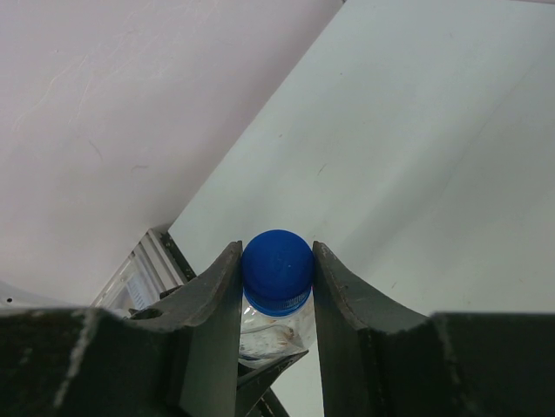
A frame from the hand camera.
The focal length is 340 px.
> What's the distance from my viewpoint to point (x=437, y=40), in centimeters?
57.8 centimeters
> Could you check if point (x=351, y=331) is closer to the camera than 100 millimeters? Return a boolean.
true
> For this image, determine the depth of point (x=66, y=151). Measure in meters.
0.646 meters
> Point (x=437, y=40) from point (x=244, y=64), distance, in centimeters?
39.8 centimeters
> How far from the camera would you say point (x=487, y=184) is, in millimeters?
447 millimeters
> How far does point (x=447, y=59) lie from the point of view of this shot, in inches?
21.8 inches
